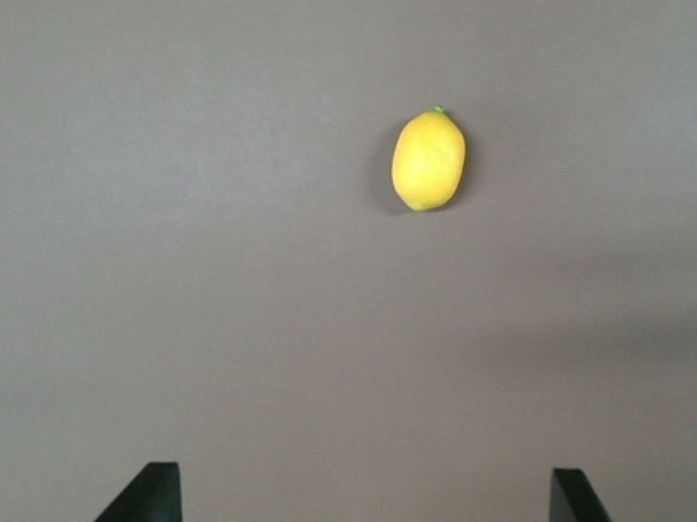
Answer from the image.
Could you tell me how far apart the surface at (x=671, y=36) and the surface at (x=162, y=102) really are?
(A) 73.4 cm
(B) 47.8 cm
B
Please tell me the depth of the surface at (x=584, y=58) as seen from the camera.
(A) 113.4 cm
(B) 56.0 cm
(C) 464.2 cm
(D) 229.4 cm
B
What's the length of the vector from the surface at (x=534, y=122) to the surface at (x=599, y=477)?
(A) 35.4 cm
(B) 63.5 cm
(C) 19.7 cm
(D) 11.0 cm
A
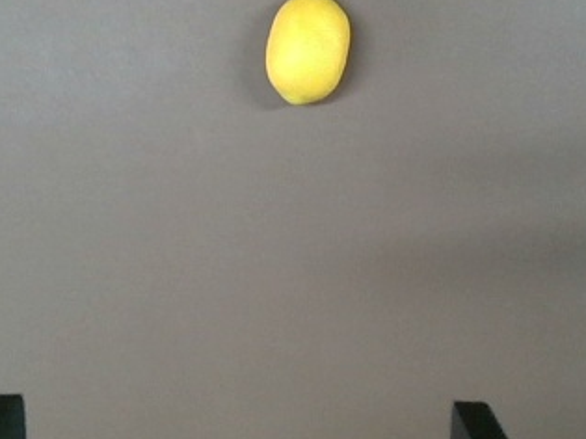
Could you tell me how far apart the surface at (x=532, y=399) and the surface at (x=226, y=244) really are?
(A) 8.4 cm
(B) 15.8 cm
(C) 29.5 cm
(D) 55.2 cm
C
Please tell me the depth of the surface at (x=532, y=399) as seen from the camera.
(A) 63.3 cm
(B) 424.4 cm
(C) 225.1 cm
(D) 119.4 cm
A
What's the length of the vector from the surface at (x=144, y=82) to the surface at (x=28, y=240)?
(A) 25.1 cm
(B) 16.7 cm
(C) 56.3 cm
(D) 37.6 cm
B
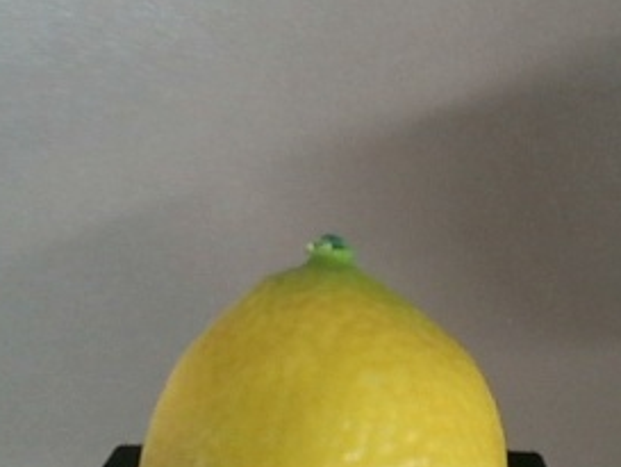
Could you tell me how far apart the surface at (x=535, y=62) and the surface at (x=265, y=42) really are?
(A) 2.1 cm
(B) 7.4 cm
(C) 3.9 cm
B
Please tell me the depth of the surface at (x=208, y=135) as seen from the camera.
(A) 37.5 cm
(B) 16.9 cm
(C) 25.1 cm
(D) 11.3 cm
C
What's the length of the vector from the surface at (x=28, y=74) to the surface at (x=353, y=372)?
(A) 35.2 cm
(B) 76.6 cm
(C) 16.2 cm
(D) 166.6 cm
C
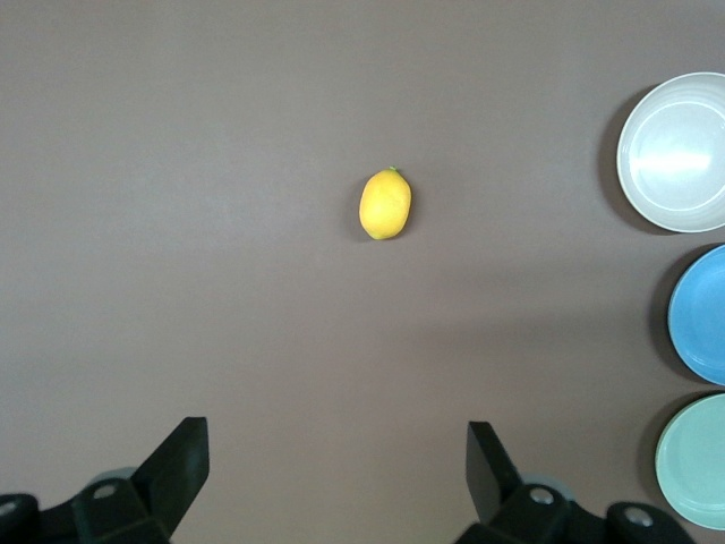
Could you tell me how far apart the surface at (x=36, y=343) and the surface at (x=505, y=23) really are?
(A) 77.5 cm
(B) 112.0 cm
A
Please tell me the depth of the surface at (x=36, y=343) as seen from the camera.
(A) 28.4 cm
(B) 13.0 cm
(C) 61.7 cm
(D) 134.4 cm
C
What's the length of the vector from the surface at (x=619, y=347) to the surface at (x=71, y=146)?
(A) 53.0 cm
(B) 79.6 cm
B
